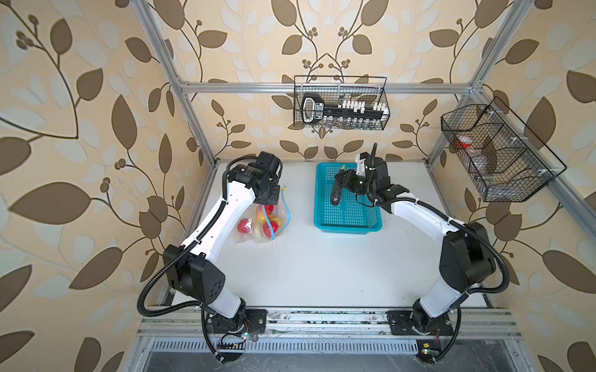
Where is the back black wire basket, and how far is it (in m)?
(337, 102), 0.812 m
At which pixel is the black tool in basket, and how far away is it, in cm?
(313, 105), 83.5 cm
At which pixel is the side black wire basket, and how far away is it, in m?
(505, 161), 0.745 m
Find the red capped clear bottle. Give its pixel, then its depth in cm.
(464, 142), 82.1 cm
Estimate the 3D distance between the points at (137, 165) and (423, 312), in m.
0.975
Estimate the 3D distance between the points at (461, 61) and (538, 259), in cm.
71.8
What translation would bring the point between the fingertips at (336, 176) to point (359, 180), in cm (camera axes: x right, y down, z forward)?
6.3, 2.0, -11.9
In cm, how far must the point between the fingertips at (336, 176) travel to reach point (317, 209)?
15.4
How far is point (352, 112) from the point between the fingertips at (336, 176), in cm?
24.3
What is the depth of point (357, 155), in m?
0.828
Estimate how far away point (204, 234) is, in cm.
45.1
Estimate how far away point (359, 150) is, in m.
1.211
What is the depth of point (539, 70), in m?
0.679
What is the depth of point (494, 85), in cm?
86.2
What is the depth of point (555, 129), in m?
0.635
